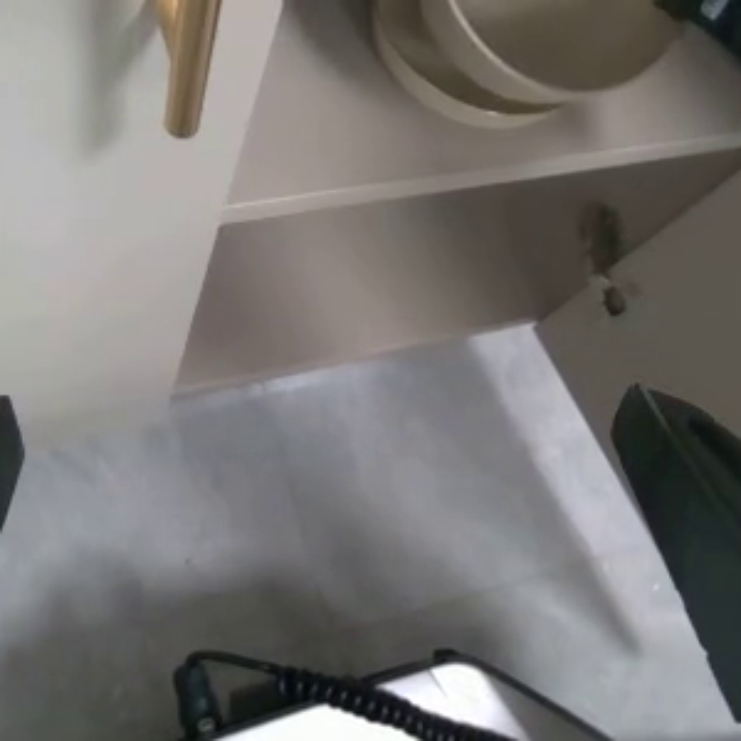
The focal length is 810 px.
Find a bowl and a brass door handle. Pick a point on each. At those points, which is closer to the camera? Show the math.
Bowl: at (547, 50), depth ≈ 44.0 cm
Brass door handle: at (191, 62), depth ≈ 24.0 cm
Depths: 24.0 < 44.0
Closer to the camera: brass door handle
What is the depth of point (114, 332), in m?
0.483
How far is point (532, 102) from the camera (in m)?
0.426
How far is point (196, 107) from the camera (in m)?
0.254
